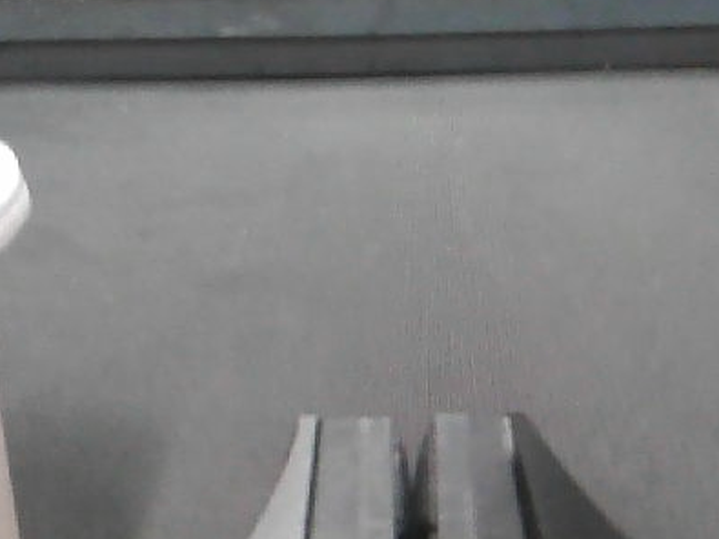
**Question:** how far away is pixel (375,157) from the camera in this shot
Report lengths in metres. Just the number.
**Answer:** 0.712

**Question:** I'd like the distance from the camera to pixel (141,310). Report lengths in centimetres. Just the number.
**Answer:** 49.5

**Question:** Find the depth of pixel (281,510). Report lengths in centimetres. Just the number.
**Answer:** 9.6

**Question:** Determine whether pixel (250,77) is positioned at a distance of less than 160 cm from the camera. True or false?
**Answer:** true

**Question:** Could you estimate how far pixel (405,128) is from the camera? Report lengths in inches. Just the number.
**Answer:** 30.9

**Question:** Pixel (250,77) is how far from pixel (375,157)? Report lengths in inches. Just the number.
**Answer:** 12.6

